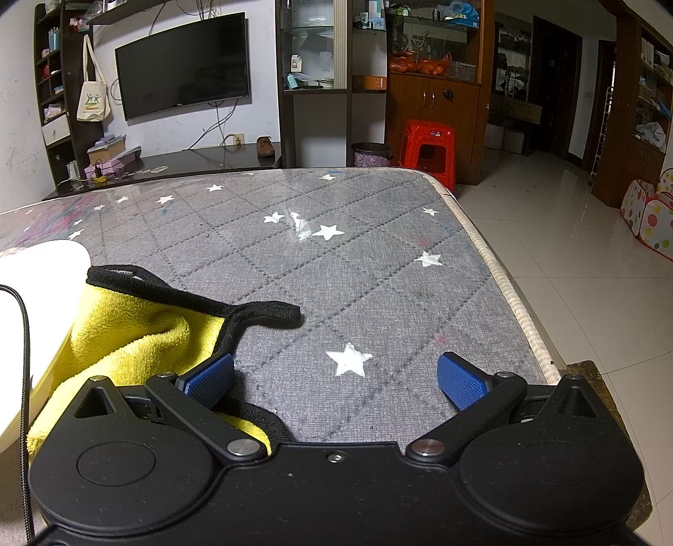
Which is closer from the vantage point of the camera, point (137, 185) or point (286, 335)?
point (286, 335)

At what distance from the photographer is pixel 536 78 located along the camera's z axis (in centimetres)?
299.9

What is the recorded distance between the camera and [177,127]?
1.92 m

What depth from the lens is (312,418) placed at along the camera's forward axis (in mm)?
130

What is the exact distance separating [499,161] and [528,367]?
3554 millimetres

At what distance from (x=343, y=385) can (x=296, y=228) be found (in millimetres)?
156

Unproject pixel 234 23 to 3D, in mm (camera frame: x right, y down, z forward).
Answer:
(-671, -1642, 1449)

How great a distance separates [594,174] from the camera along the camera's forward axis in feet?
8.56

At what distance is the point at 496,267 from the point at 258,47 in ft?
7.05

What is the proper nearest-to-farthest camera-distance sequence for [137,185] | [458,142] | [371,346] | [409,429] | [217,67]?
[409,429], [371,346], [137,185], [217,67], [458,142]

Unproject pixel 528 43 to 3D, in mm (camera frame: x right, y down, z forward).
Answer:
(2458, -3014, 2606)

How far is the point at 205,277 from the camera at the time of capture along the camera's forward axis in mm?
210

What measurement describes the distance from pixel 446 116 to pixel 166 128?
2041 millimetres

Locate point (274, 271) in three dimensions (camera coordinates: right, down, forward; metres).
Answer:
(-0.044, -0.004, 0.216)

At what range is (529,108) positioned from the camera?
9.418 feet

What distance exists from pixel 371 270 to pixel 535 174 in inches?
137.23

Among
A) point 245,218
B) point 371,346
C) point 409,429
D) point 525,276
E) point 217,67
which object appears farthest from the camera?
point 217,67

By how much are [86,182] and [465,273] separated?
2.56 meters

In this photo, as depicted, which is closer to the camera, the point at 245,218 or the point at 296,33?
the point at 245,218

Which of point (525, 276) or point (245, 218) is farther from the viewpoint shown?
point (525, 276)

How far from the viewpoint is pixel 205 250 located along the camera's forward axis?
23.9 centimetres

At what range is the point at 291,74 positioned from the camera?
1.44 meters

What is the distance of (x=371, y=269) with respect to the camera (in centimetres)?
21.7
